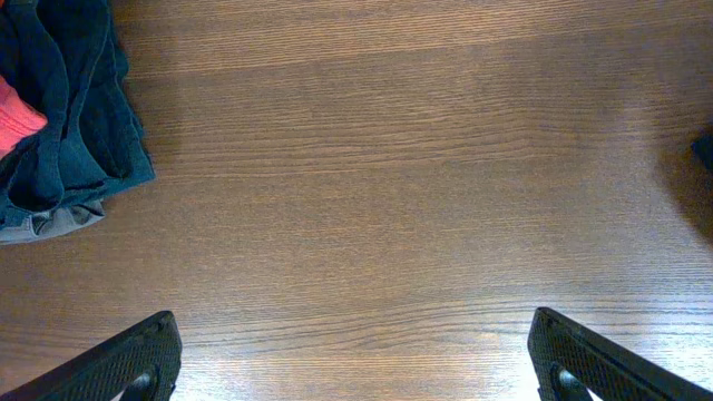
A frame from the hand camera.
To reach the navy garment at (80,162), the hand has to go left.
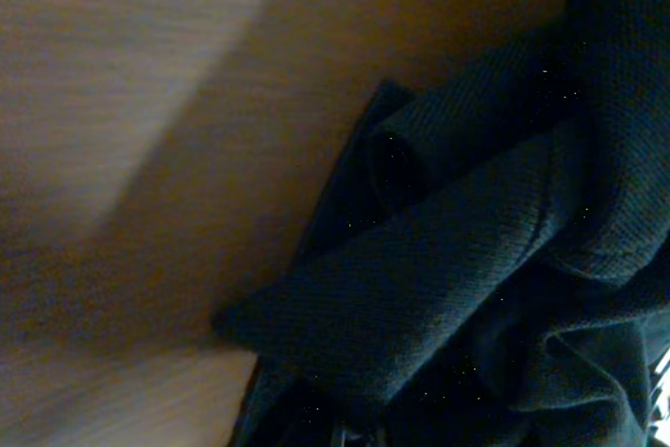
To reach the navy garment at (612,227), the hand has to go right.
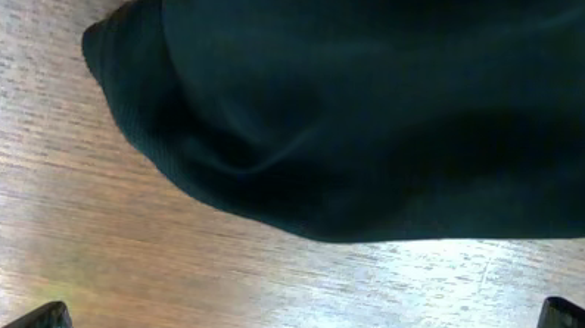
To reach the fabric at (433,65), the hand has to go right.
